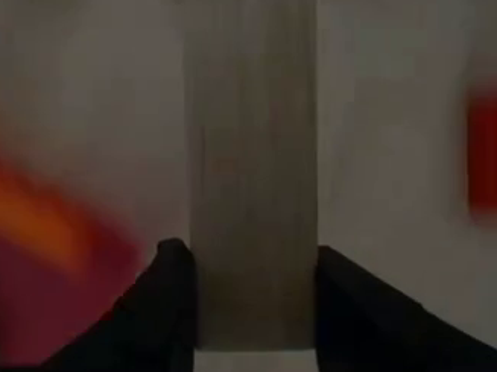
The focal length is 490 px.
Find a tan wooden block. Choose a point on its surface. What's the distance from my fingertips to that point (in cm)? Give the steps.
Where the fingertips would meet: pixel (257, 270), depth: about 11.0 cm
Tan wooden block: pixel (245, 167), depth: about 9.8 cm
Forward = object depth - fingertip depth = 9.8 - 11.0 = -1.2 cm
Right of the fingertips: about -0.3 cm
Down from the fingertips: about -2.2 cm
Distance = sqrt(forward^2 + right^2 + down^2) = sqrt((-1.2)^2 + (-0.3)^2 + (-2.2)^2) = 2.5 cm
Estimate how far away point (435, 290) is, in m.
0.262
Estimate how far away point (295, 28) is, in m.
0.098
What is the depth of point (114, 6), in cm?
25.2
